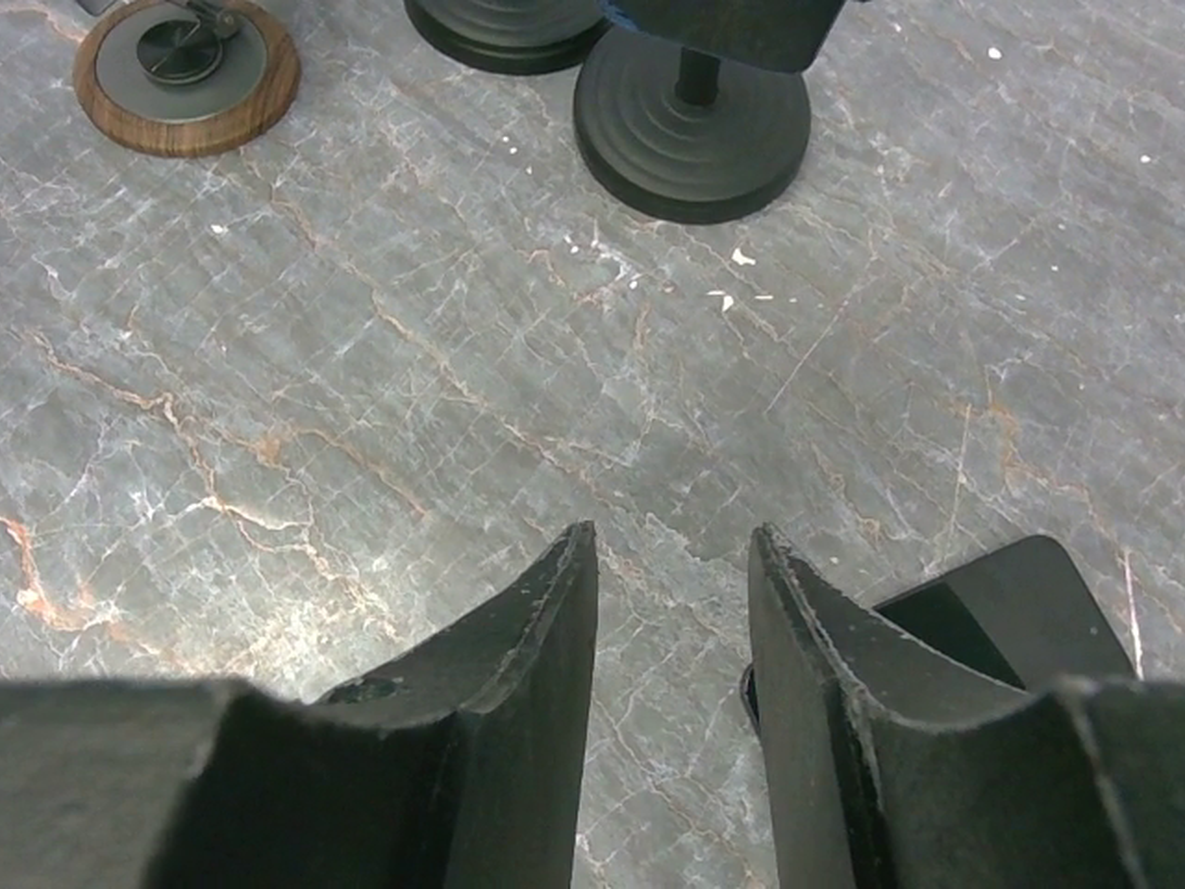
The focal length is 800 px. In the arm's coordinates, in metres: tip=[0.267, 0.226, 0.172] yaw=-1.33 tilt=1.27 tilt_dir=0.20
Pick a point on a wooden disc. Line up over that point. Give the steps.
Wooden disc: at (202, 137)
Going straight down, the gripper lands at: (619, 653)
Offset right in the picture ≈ -0.190 m
Offset up in the picture ≈ 0.216 m
Picture right, in the arm's axes = (cos(yaw), sin(yaw)) = (cos(-1.33), sin(-1.33)) = (0.238, -0.971)
Picture up, in the arm's axes = (-sin(yaw), cos(yaw)) = (0.971, 0.238)
Move = offset right × picture right + offset up × picture up = -0.190 × (0.238, -0.971) + 0.216 × (0.971, 0.238) = (0.165, 0.236) m
New position = tip + move = (0.267, 0.226) + (0.165, 0.236) = (0.432, 0.462) m
Length of the move = √(0.165² + 0.236²) = 0.288 m
Lined up already (within 0.02 m)? 0.288 ≥ 0.02, so no
